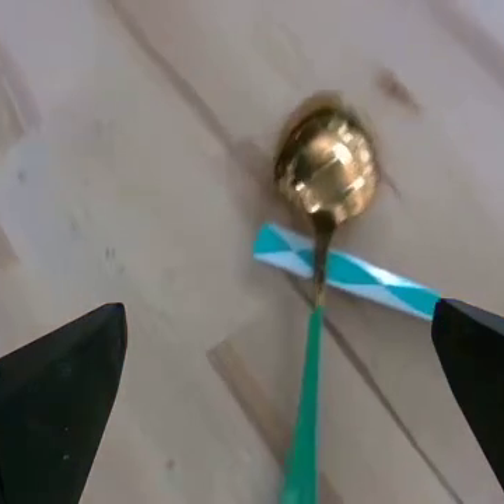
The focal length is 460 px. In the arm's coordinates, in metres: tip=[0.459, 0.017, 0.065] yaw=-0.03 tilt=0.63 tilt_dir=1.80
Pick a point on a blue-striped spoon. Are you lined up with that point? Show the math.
Blue-striped spoon: at (343, 273)
Spot straight below the gripper: (307, 341)
Offset right in the image ~ 0.014 m
Offset up in the image ~ 0.024 m
Image right, in the arm's axes = (cos(yaw), sin(yaw)) = (cos(-0.03), sin(-0.03)) = (1.000, -0.030)
Image up, in the arm's axes = (-sin(yaw), cos(yaw)) = (0.030, 1.000)
Move = offset right * image right + offset up * image up = 0.014 * (1.000, -0.030) + 0.024 * (0.030, 1.000) = (0.015, 0.024) m
Goal = tip + move = (0.459, 0.017) + (0.015, 0.024) = (0.474, 0.041) m
Length of the move = sqrt(0.015**2 + 0.024**2) = 0.028 m
Lined up (within 0.02 m)? 0.028 >= 0.02, so no
